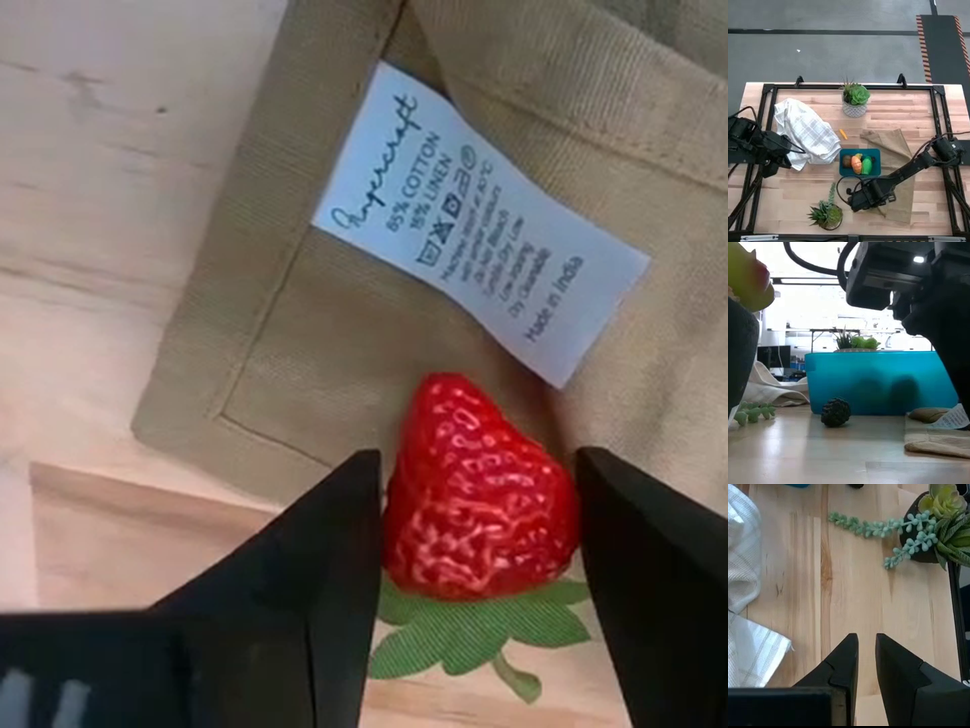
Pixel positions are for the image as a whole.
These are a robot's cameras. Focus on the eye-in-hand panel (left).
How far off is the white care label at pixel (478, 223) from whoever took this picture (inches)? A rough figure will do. It's about 4in away.
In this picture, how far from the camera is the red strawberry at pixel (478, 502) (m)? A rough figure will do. That's 0.09m.
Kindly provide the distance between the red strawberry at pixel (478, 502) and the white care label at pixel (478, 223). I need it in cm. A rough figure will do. Around 4cm.
